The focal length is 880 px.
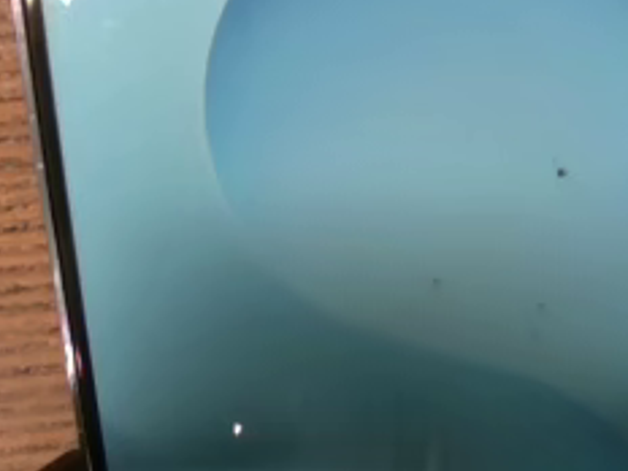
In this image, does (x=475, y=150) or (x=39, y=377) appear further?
(x=39, y=377)

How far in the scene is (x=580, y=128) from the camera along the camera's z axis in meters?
0.07

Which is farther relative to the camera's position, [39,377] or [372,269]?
[39,377]

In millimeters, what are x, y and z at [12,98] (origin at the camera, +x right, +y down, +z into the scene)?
(-28, -13, 87)

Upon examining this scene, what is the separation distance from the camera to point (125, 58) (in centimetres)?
7.4

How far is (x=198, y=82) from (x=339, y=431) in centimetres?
3.6

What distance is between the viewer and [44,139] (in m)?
0.08

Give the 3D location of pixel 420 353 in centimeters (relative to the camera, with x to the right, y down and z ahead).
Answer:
(1.0, 1.1, 8.2)

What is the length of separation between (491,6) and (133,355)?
0.05m

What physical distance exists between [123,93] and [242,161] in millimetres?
11

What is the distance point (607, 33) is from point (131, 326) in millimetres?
50

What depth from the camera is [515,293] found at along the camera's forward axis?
78mm

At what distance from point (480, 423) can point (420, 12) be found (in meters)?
0.04

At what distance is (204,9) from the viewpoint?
71mm

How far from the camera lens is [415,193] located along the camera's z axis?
75 mm

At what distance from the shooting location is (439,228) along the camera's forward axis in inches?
3.00

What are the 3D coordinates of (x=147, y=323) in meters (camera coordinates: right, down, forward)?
(-0.015, 0.008, 0.084)

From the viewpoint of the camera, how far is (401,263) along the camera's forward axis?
0.256ft

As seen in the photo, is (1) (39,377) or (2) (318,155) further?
(1) (39,377)

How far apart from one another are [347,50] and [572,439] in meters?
0.04

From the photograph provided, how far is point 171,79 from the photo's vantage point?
74mm
